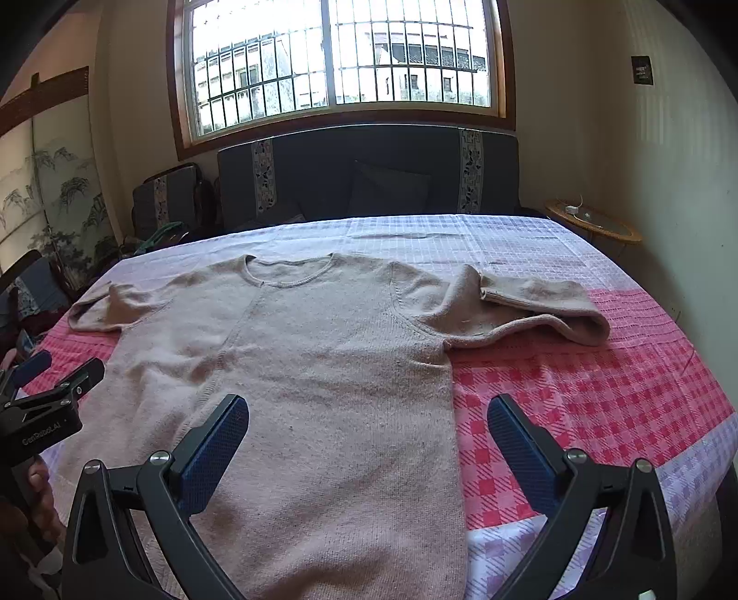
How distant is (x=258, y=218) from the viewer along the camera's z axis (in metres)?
1.29

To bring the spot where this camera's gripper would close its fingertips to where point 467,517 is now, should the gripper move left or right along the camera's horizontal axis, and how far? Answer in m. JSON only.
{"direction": "right", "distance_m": 0.065}

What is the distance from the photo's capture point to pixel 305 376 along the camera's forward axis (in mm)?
250

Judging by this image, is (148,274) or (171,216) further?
(171,216)

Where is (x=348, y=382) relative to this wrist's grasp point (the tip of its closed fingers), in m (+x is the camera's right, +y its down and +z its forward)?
(-0.018, 0.024, 0.113)

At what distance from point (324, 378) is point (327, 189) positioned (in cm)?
117.1

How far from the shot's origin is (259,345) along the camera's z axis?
28.6 cm

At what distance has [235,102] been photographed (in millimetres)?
1266

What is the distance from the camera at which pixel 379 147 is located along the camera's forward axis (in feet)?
3.66

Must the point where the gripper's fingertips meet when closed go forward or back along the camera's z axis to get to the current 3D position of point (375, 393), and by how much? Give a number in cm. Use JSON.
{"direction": "forward", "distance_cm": 10.2}

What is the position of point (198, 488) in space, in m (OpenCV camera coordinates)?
(-0.050, 0.052, 0.061)

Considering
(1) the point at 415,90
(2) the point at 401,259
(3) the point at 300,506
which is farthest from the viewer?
(1) the point at 415,90

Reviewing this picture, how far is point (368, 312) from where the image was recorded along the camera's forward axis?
0.32m

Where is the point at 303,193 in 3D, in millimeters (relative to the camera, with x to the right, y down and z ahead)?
(-302, -568, 1242)

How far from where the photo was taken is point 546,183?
4.144 ft

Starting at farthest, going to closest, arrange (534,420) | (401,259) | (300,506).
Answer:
(401,259), (534,420), (300,506)

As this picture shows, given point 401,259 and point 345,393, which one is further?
point 401,259

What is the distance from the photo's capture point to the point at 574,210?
0.94 metres

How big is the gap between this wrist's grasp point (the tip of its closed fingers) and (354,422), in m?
0.10

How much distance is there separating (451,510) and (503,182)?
1374mm

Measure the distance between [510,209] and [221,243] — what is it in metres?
1.25

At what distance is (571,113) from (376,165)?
1.23 metres

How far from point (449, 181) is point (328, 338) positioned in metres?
1.15

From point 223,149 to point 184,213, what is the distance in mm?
420

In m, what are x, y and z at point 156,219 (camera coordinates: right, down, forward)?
(-1.249, -0.553, 1.271)

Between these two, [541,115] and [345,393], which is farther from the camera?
[541,115]

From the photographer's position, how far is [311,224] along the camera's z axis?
23.49 inches
